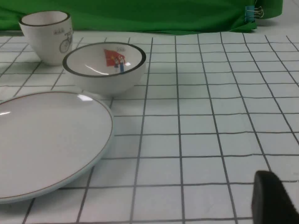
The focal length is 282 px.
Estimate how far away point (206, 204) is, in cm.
28.2
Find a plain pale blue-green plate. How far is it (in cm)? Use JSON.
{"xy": [43, 140], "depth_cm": 34.0}
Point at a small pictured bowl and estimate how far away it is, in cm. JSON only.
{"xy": [105, 68], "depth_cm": 45.0}
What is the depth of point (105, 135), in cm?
33.5
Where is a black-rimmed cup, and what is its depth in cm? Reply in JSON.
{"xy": [47, 37], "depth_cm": 46.3}
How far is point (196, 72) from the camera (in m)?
0.50
